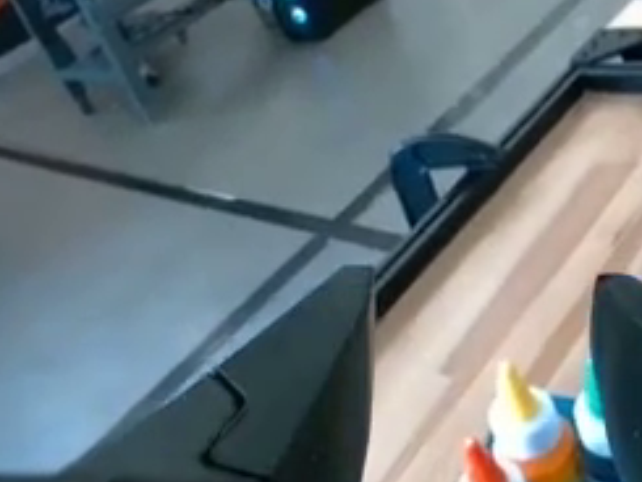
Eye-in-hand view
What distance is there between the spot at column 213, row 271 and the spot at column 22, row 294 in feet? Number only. 2.4
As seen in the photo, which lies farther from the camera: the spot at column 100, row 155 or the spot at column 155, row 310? spot at column 100, row 155
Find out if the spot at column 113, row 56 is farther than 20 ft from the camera No.
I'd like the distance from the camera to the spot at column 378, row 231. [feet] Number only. 7.5
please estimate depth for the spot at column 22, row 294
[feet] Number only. 9.2
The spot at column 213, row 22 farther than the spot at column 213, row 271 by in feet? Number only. 6.6
